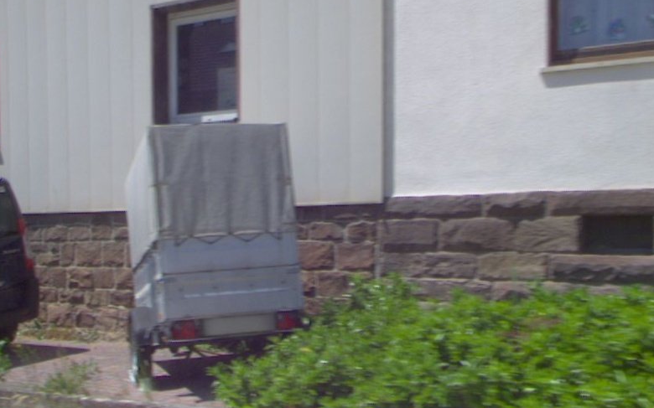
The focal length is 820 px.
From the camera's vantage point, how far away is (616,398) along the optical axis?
450cm

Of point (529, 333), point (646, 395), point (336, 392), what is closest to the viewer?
point (646, 395)

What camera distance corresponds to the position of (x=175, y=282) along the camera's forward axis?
637cm

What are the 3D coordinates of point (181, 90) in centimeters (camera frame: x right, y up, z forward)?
(-174, 128, 982)

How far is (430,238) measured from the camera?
26.0 ft

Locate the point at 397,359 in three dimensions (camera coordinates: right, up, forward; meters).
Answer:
(0.44, -0.95, 5.18)

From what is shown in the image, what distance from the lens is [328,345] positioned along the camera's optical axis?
6149 mm

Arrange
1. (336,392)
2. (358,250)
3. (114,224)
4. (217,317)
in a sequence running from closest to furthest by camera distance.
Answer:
(336,392), (217,317), (358,250), (114,224)

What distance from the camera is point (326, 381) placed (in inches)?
213

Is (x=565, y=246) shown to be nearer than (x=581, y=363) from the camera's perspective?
No

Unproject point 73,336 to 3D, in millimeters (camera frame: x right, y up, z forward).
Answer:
(-3119, -1560, 9842)

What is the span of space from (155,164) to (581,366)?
3493 millimetres

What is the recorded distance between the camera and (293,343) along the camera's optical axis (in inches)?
248

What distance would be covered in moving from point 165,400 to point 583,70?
445 cm

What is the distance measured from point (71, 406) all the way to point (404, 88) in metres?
4.22

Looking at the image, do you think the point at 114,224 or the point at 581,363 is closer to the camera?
the point at 581,363

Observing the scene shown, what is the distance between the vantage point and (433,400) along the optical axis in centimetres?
477

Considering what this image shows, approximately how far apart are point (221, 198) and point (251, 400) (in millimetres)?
1742

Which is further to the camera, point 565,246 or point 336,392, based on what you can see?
point 565,246

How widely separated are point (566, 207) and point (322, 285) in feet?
8.18

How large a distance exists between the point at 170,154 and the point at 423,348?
2.63 metres

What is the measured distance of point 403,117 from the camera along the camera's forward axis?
8.17 m

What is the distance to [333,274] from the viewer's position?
8.38 m
